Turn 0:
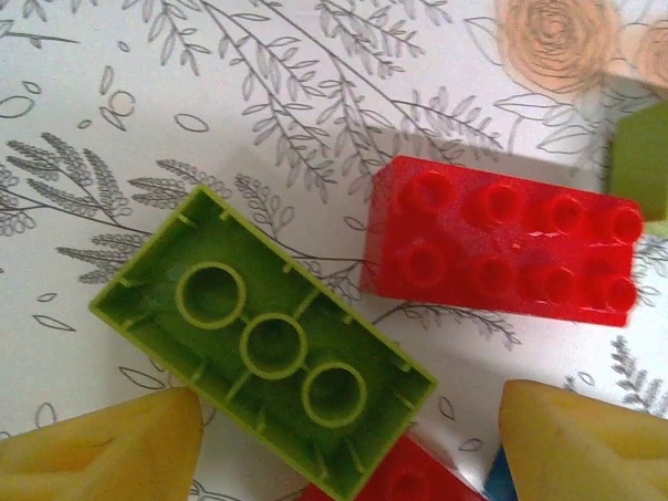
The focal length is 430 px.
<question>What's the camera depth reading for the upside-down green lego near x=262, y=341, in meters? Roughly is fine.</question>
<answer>0.09 m.</answer>
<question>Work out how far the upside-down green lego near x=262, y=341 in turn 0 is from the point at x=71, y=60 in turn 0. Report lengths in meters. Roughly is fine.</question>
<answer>0.08 m.</answer>
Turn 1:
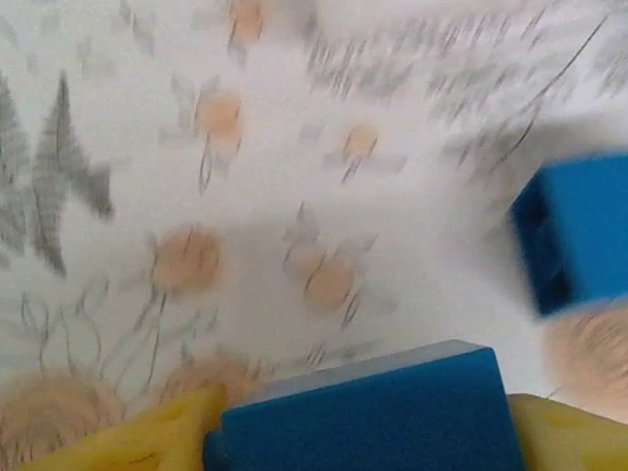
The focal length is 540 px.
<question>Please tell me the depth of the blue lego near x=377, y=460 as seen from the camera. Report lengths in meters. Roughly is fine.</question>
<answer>0.07 m.</answer>
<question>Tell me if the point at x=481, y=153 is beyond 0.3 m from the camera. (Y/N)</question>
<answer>N.</answer>
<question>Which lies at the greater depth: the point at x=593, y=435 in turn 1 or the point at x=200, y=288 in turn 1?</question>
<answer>The point at x=200, y=288 in turn 1.</answer>
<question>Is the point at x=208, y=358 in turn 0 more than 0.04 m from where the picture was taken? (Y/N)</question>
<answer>Y.</answer>
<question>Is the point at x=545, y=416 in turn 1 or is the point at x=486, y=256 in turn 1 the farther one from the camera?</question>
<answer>The point at x=486, y=256 in turn 1.</answer>
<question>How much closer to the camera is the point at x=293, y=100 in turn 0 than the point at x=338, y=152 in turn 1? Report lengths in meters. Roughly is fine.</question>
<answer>0.04 m.</answer>
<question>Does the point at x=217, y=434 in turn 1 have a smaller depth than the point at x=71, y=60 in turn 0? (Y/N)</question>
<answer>Y.</answer>
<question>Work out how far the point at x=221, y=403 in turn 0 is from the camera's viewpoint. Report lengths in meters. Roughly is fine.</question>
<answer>0.09 m.</answer>
